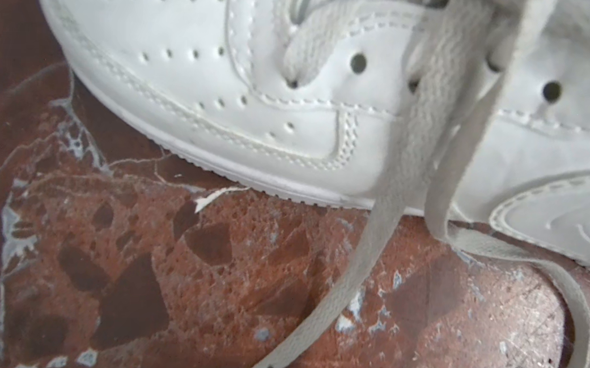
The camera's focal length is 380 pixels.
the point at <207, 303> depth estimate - 0.15 meters
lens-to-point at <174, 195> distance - 0.15 meters
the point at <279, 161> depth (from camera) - 0.11 meters
